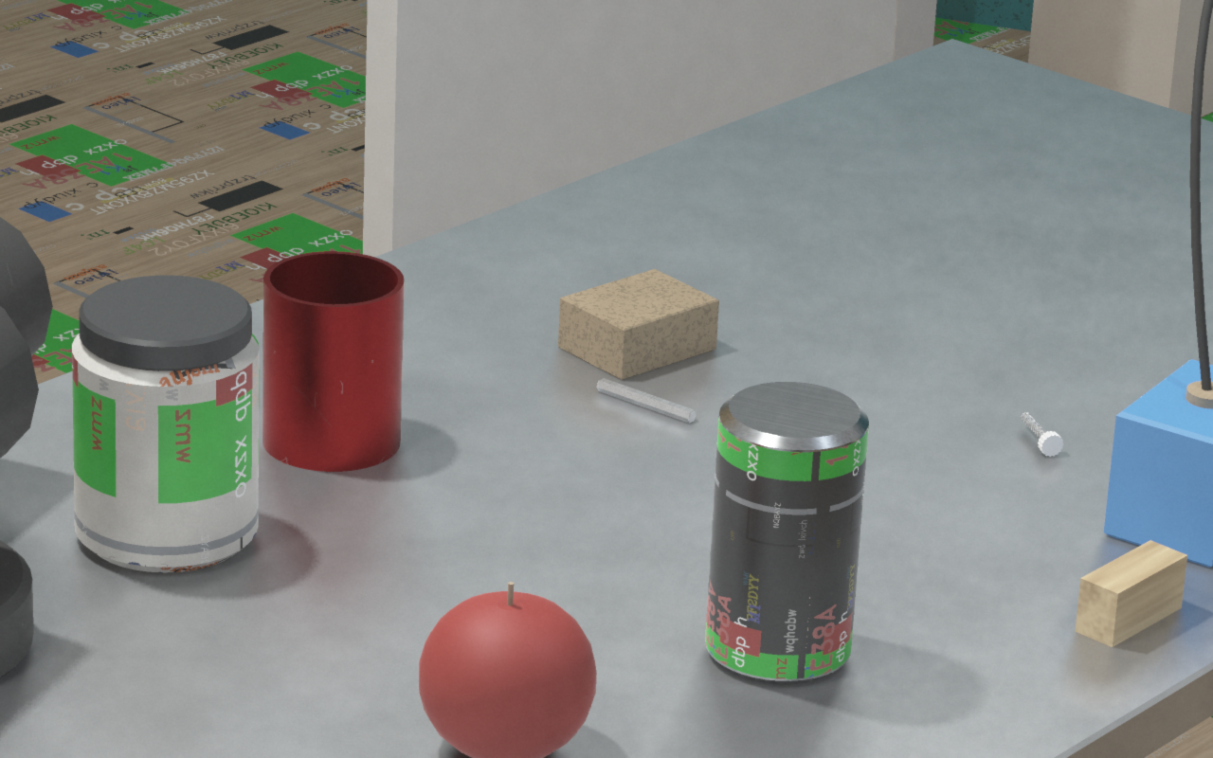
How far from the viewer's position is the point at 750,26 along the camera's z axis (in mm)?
3900

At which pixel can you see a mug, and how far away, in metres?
[333,360], 1.913 metres

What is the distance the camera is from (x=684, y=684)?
1.760m

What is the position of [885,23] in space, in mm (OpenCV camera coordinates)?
(288, -367, 4075)

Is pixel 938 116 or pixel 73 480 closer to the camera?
pixel 73 480

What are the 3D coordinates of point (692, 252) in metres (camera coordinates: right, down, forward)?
(0.048, -0.071, 2.210)

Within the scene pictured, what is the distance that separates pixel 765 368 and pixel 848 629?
1.071 ft

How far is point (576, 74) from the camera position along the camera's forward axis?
12.195 ft

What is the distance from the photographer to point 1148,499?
1.890 meters

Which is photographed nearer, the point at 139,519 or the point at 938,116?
the point at 139,519

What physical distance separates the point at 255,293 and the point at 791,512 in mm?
2771

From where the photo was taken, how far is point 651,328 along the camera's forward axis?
2.051m

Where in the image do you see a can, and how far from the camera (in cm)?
(786, 532), 172.7 cm

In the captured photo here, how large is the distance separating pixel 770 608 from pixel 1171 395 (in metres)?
0.272

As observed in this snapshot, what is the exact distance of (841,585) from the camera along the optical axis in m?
1.750

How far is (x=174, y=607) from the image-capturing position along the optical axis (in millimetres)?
1804

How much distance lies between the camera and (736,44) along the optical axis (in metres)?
3.893

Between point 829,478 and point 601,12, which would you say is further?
point 601,12

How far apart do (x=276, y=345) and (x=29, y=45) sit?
10.823 ft
